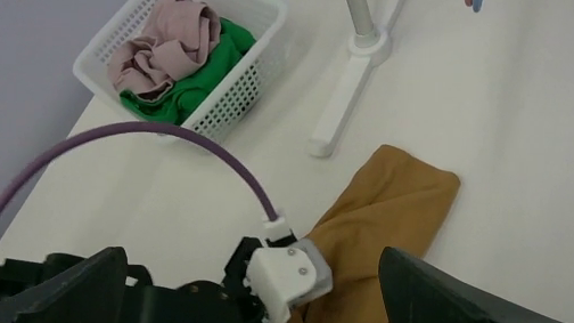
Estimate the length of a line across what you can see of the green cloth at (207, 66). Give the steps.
Actual size ≈ 21.6 cm
Edges: (140, 116), (251, 34)
Size in the image = sqrt((251 - 140)^2 + (116 - 34)^2) = 138 px
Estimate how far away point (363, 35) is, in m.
0.596
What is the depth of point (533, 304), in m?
0.412
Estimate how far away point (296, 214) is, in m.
0.565
